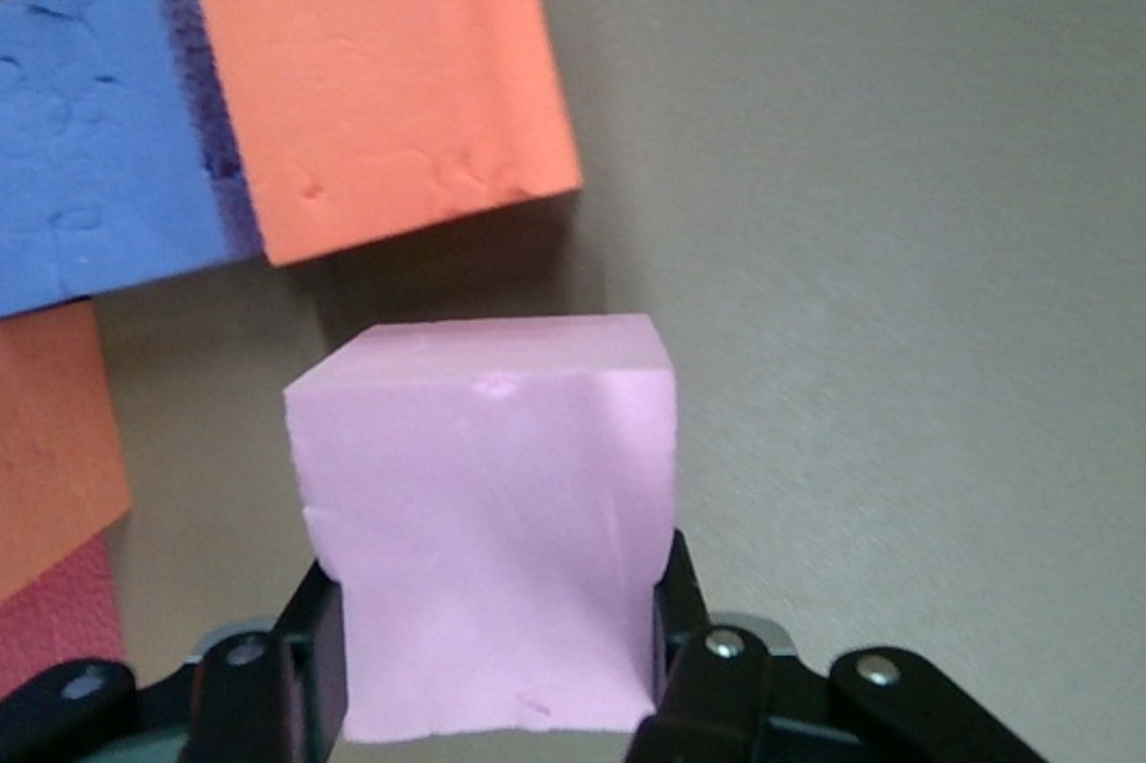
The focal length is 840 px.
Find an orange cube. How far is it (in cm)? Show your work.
Location: (381, 50)
Opposite edges: (229, 109), (544, 28)
Apparent size = √((544 − 229)² + (109 − 28)²) = 325 px
Actual size ≈ 6.1 cm
Distance = focal length × actual size / apparent size = 840 × 6.1 / 325 = 15.8 cm
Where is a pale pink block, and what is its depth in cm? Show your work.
Location: (486, 463)
Opposite edges: (310, 536), (673, 519)
Apparent size = √((673 − 310)² + (536 − 519)²) = 363 px
Actual size ≈ 5.9 cm
Distance = focal length × actual size / apparent size = 840 × 5.9 / 363 = 13.7 cm
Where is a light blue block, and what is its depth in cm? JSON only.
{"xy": [56, 132], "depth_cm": 16.0}
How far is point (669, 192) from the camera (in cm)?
21.4
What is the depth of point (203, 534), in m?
0.229
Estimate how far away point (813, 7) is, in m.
0.208
